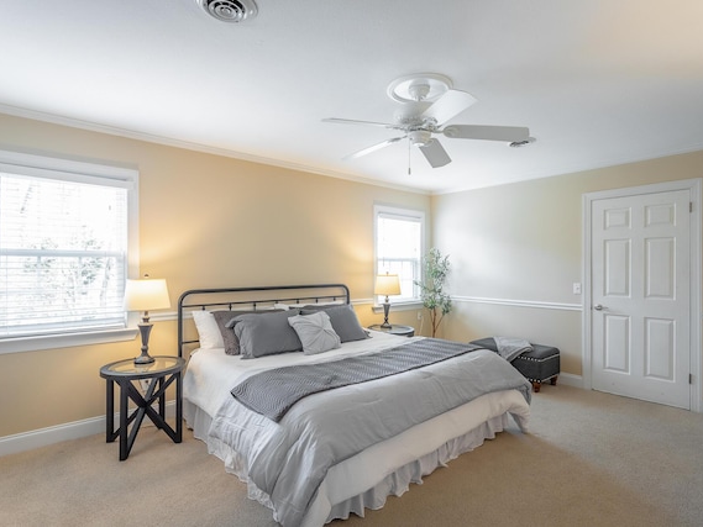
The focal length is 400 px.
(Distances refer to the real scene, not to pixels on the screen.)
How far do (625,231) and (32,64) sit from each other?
17.4 feet

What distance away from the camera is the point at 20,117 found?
10.3ft

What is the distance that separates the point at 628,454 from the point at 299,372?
256cm

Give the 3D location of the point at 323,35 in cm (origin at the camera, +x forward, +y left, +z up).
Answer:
(207, 14, 118)

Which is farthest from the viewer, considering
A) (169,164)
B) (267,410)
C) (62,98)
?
(169,164)

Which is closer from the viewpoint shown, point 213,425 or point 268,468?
point 268,468

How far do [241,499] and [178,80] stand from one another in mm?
2672

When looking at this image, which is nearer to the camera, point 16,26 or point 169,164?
point 16,26

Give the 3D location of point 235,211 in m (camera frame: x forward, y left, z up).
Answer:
(4.25, 1.21, 0.55)

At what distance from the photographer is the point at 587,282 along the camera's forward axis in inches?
180

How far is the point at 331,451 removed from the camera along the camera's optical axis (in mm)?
2071

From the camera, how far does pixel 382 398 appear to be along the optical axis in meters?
2.48

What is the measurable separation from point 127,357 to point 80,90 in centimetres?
216

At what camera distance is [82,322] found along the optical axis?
3.40 m

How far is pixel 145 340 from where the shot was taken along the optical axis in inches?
130

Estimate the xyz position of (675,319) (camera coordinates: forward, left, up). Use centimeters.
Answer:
(396, -328, -56)

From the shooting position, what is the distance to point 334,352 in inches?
140

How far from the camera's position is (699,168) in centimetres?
380

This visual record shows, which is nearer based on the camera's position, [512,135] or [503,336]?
[512,135]

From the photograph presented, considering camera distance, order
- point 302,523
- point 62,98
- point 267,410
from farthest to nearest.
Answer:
point 62,98 → point 267,410 → point 302,523

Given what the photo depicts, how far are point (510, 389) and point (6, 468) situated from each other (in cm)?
376

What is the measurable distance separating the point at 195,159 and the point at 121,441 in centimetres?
254

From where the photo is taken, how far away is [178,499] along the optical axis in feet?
8.18
